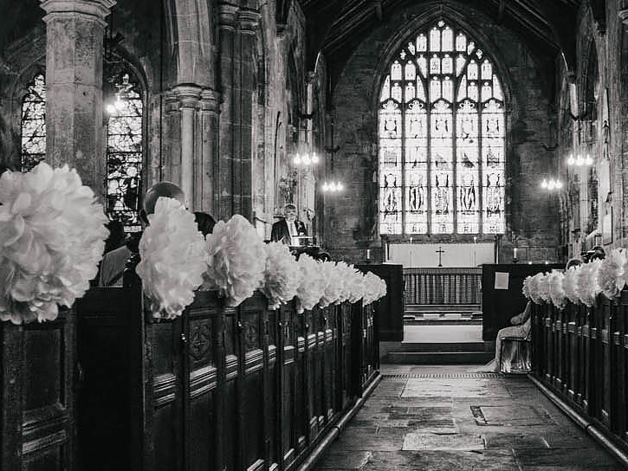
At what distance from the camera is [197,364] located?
313 centimetres

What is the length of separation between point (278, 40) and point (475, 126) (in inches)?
268

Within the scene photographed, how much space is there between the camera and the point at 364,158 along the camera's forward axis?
71.4ft

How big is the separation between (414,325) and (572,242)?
4755mm

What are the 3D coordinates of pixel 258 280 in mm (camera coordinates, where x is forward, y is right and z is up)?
(3510, -185, -163)

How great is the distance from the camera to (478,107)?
2170 centimetres

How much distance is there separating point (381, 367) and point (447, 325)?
412 centimetres

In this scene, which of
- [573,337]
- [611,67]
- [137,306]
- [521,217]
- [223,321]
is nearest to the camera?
[137,306]

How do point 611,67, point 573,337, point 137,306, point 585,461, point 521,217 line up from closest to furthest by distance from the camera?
1. point 137,306
2. point 585,461
3. point 573,337
4. point 611,67
5. point 521,217

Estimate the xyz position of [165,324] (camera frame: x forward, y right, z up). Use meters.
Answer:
(2.74, -0.40, -0.25)

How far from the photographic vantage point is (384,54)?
21.9 meters

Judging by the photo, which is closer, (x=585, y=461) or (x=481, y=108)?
(x=585, y=461)

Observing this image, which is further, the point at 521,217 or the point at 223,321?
the point at 521,217

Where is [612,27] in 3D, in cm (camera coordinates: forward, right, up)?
(1445, 465, 325)

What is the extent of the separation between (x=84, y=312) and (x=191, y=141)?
31.2ft

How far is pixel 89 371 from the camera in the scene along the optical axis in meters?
2.43

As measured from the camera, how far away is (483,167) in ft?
70.7

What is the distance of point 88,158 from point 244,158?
4.34m

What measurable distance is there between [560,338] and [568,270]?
0.65 metres

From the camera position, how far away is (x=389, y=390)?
9.01 meters

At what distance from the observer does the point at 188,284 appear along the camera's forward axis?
2666 mm

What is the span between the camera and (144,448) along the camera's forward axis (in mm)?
2372

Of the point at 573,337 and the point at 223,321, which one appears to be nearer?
the point at 223,321
